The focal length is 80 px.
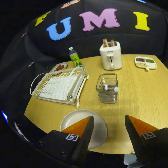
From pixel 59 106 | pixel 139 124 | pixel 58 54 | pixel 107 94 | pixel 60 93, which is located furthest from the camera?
pixel 58 54

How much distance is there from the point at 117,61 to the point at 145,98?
283 mm

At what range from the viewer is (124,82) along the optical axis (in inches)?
13.46

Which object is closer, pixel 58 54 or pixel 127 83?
pixel 127 83

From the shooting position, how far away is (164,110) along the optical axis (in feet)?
0.49

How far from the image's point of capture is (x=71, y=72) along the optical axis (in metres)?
0.34

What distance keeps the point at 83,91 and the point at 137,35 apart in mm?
744

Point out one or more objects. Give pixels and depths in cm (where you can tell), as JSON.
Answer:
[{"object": "pale wood-grain table", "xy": [156, 98], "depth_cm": 20.5}, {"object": "square wire basket", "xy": [107, 91]}, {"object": "white wire dish rack", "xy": [60, 86]}]

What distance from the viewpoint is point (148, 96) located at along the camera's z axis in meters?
0.23

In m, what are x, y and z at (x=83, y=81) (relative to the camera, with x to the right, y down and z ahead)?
(-0.004, -0.013, 0.437)

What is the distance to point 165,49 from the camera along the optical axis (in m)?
0.38

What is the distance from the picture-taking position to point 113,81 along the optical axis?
0.32 m

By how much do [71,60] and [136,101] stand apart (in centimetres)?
77.8

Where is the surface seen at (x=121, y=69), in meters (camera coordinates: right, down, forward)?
(0.225, -0.104, 0.425)

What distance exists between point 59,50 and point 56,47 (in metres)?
0.06

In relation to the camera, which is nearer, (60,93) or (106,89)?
(106,89)

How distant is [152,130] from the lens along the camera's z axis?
0.164 feet

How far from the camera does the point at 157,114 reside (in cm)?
15.9
